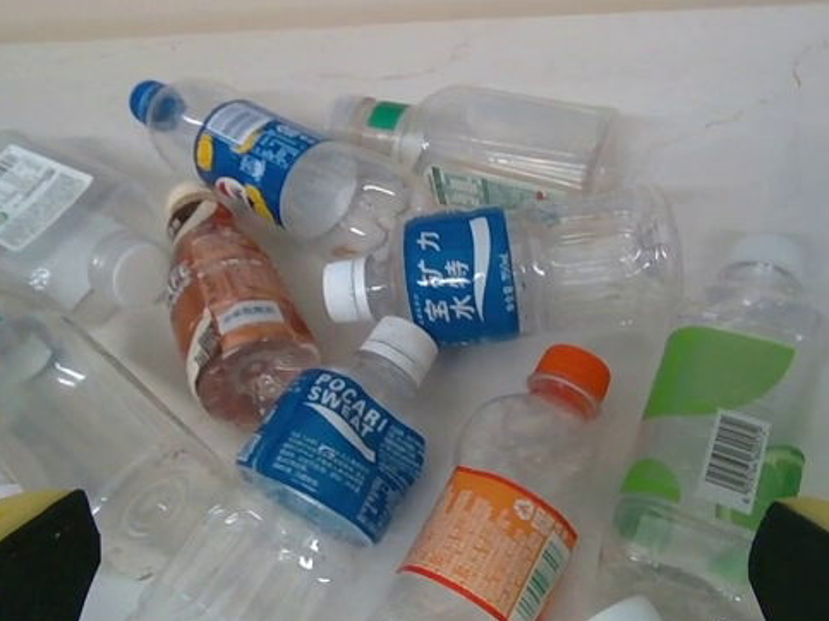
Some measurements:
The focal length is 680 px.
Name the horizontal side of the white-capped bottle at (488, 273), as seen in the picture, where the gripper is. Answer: left
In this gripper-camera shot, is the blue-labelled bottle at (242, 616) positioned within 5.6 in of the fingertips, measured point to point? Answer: no
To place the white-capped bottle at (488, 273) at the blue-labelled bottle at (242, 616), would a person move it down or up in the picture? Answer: down
